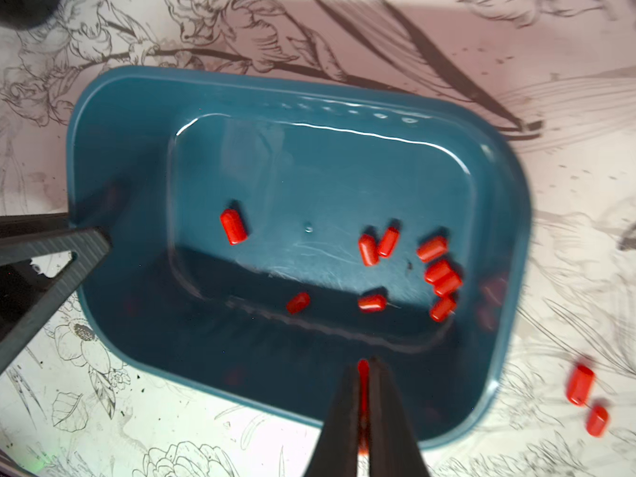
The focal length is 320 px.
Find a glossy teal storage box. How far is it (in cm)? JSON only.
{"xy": [327, 160], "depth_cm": 21.2}
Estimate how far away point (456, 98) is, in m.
0.19
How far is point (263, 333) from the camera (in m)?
0.23
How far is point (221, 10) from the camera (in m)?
0.21
